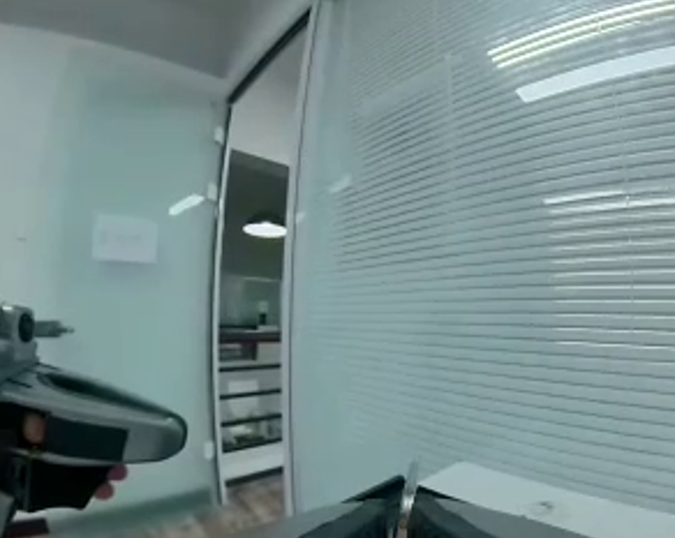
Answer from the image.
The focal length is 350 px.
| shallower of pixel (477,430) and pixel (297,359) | pixel (477,430) |
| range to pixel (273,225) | 255.0 cm |
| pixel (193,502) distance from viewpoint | 162.0 cm |
